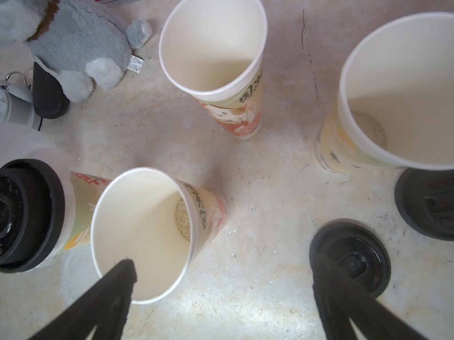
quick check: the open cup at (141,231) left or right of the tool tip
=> left
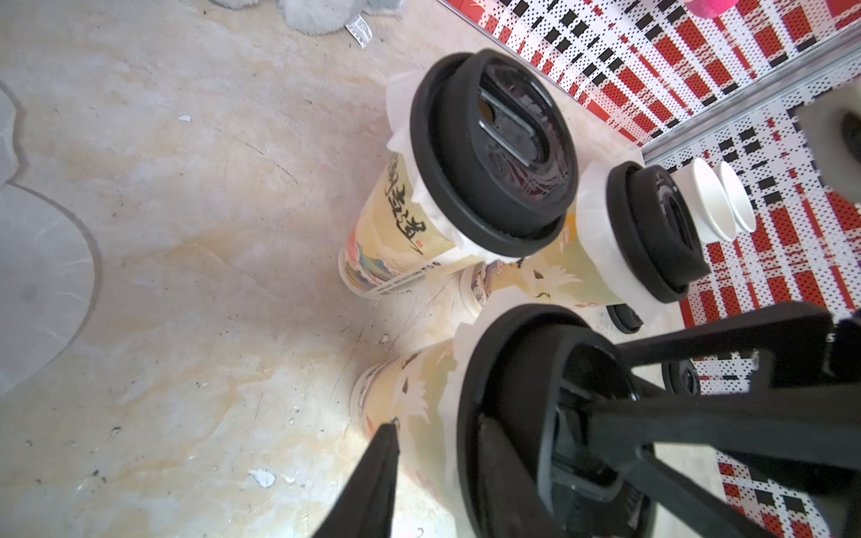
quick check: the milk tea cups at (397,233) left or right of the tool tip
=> left
